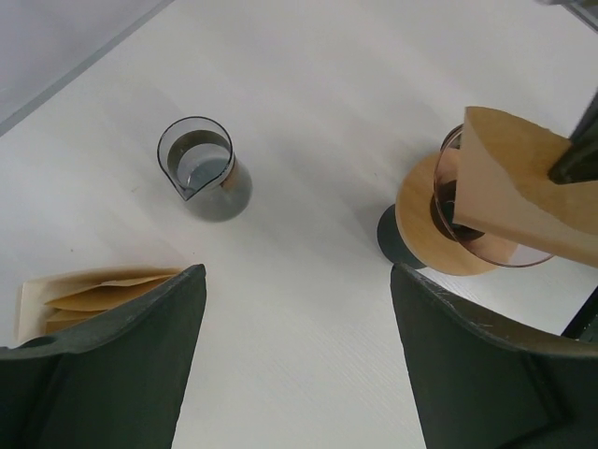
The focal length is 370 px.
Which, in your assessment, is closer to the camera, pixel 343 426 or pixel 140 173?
pixel 343 426

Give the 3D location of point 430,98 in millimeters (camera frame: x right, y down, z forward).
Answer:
(182, -183, 516)

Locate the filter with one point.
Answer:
(519, 192)

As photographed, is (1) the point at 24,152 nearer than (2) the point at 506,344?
No

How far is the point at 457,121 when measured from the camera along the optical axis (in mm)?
512

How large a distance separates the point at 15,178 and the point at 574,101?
2.549 feet

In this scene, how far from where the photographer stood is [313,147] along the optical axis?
1.618 ft

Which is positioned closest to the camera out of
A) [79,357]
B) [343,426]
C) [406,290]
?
[79,357]

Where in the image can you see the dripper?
(441, 226)

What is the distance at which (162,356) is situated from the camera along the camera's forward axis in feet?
0.334

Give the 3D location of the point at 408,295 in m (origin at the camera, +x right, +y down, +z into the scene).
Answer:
(0.037, 0.023, 0.126)

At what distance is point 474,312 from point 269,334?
38.0 centimetres

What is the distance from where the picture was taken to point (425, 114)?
511 mm

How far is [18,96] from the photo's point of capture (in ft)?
1.524

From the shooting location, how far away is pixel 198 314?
137mm

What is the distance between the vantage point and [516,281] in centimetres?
47.5

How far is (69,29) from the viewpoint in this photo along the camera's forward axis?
1.486 feet

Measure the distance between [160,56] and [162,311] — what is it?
20.01 inches

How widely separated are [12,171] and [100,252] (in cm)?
15.8
